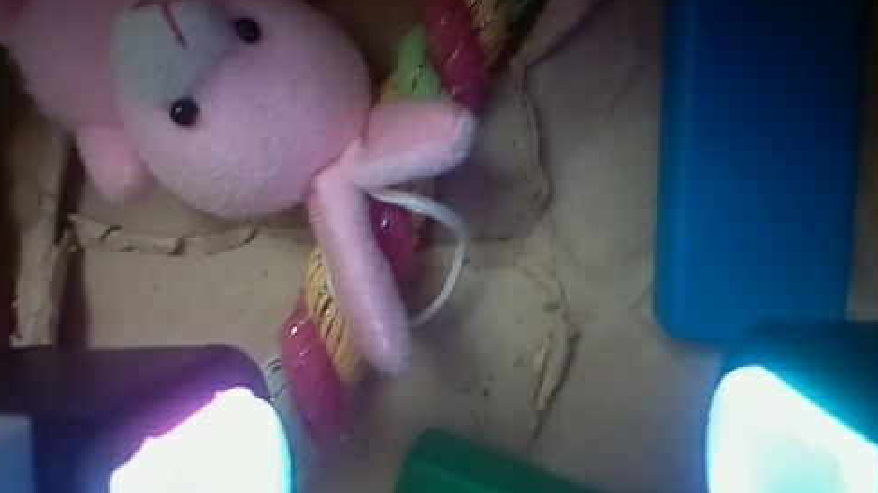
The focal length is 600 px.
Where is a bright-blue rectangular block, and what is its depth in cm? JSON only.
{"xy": [763, 35], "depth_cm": 10.2}
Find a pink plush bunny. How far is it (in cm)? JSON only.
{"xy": [197, 80], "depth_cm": 9.1}
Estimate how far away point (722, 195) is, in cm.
10.4
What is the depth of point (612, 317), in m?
0.123
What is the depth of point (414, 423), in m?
0.129
